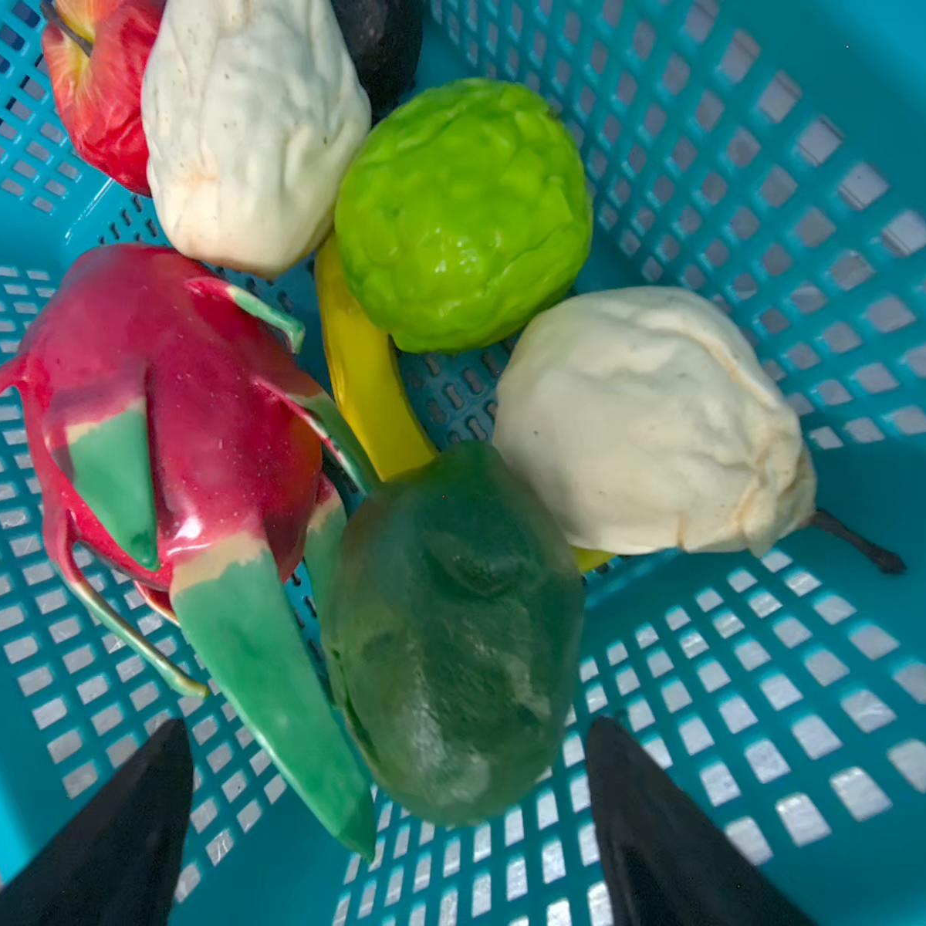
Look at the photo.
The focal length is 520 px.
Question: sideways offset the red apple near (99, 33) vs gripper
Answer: Left: 9.4 cm

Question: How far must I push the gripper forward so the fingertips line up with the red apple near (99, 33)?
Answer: 15.2 cm

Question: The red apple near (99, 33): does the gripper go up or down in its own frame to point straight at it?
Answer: Up

